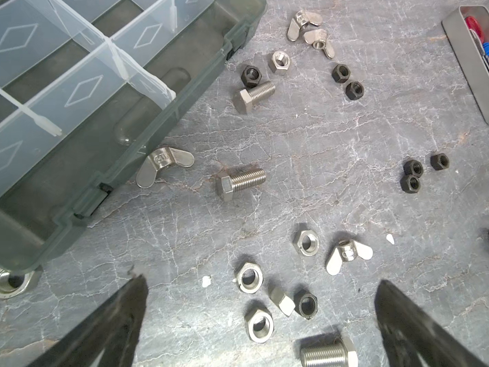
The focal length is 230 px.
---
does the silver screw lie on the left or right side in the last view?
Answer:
right
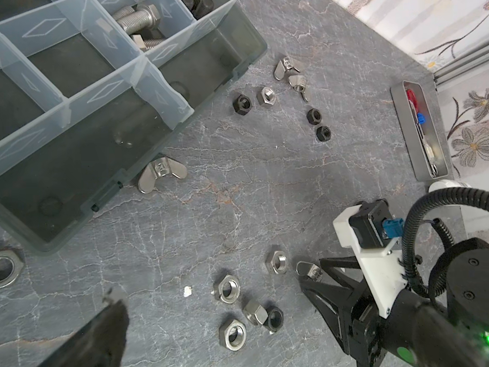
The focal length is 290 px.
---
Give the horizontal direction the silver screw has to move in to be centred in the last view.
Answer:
right
